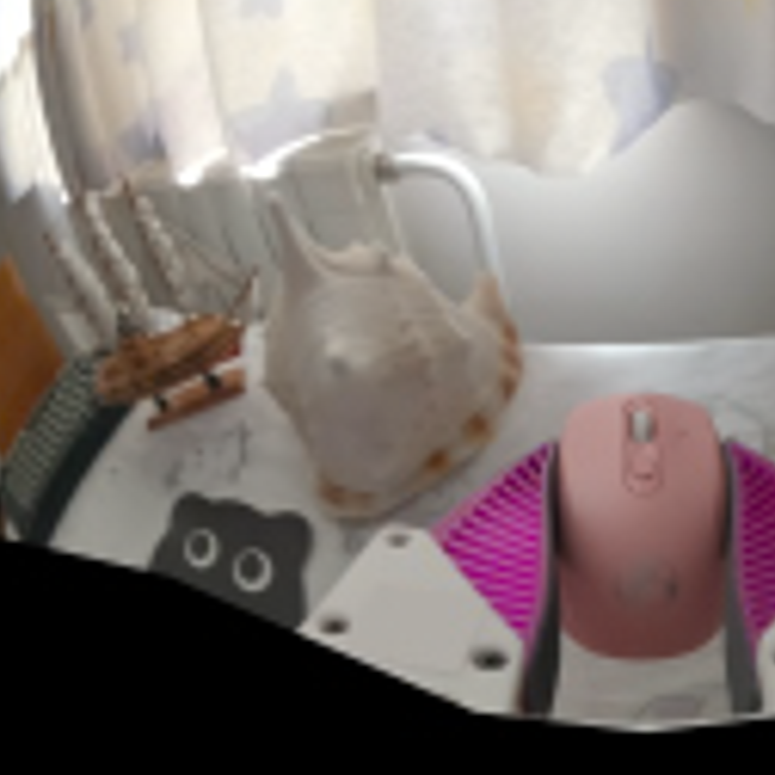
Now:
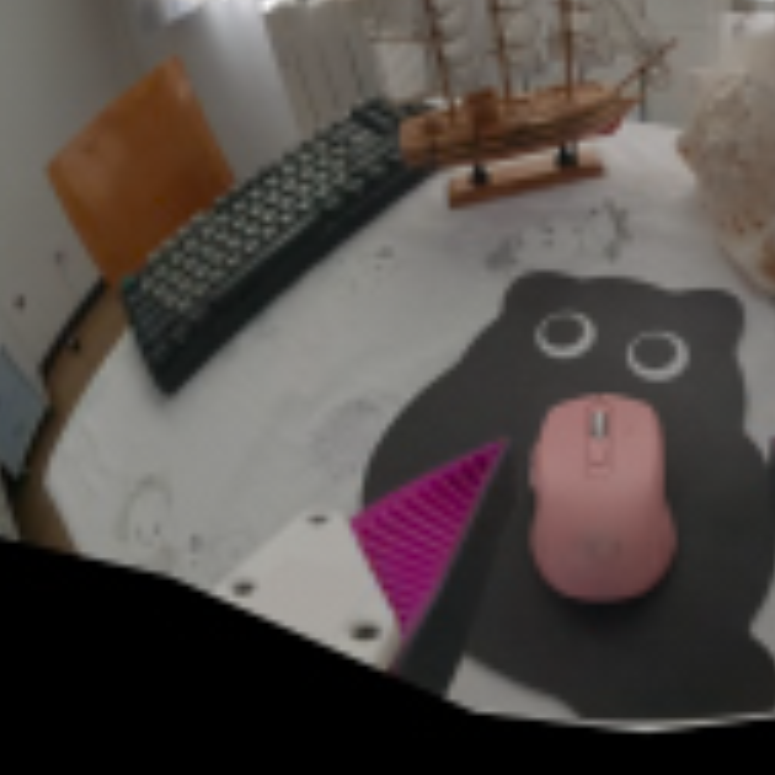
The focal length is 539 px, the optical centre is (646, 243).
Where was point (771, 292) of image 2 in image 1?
[335, 514]
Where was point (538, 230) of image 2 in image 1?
[193, 453]
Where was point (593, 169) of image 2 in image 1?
[234, 389]
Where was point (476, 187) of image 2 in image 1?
[162, 412]
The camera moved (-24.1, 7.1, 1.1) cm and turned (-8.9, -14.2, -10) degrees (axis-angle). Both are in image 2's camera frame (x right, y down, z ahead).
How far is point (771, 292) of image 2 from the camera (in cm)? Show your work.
Match in image 1: (335, 514)
Lens distortion: too large to triangulate
Depth ≈ 34.6 cm
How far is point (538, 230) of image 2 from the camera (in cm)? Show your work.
Match in image 1: (193, 453)
Lens distortion: too large to triangulate
Depth ≈ 39.7 cm
